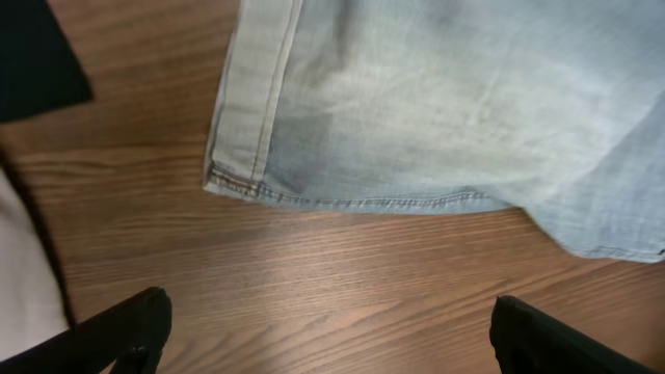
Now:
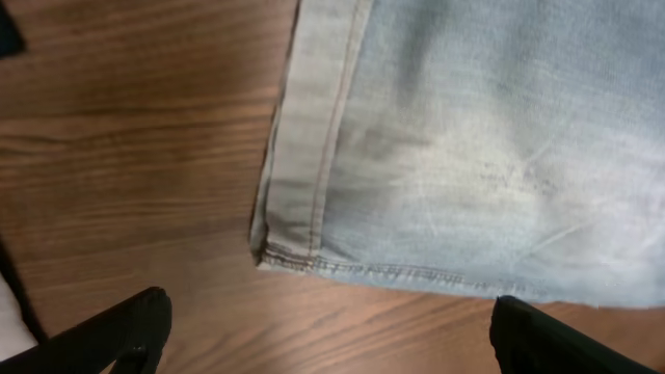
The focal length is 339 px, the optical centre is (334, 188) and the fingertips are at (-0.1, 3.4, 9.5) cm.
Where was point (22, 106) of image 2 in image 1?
[84, 139]
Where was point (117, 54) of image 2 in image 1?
[160, 102]
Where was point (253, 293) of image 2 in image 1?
[253, 296]
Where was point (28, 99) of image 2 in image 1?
[89, 134]
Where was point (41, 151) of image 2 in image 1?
[93, 173]
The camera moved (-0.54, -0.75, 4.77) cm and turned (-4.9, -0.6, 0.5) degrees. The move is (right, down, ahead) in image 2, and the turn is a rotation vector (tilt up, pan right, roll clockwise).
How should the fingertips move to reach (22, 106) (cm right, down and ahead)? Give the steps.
Match in image 1: (84, 139)
Lens distortion: small
With the camera's turn undone = (84, 139) rotated by (4.9, 0.6, -0.5) degrees = (85, 112)
Disparity in x = 85 - 22 = 63 px
Pixels from centre = 85 - 334 = -249 px
Depth = (focal length · move right - pixels from centre · move ahead) / disparity = (339 · (-0.54) - (-249) · 4.77) / 63 = (-183.06 - (-1187.73)) / 63 = 1004.67 / 63 = 15.9 cm
Right of the camera ≈ -14.8 cm
Down from the camera ≈ -3.9 cm
Offset = (right, down, depth) - fingertips = (-14.8, -3.9, 15.9) - (-0.1, 3.4, 9.5) = (-14.7, -7.3, 6.4) cm
Between the fingers? no
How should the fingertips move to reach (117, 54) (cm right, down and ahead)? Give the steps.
Match in image 1: (160, 102)
Lens distortion: small
With the camera's turn undone = (160, 102) rotated by (4.9, 0.6, -0.5) degrees = (159, 72)
Disparity in x = 159 - 117 = 42 px
Pixels from centre = 159 - 334 = -175 px
Depth = (focal length · move right - pixels from centre · move ahead) / disparity = (339 · (-0.54) - (-175) · 4.77) / 42 = (-183.06 - (-834.75)) / 42 = 651.69 / 42 = 15.5 cm
Right of the camera = (x - centre x) · depth / focal length = (117 - 334) · 15.5 / 339 = -9.9 cm
Down from the camera = (y - centre y) · depth / focal length = (54 - 188) · 15.5 / 339 = -6.1 cm
Offset = (right, down, depth) - fingertips = (-9.9, -6.1, 15.5) - (-0.1, 3.4, 9.5) = (-9.8, -9.5, 6.0) cm
Between the fingers? no
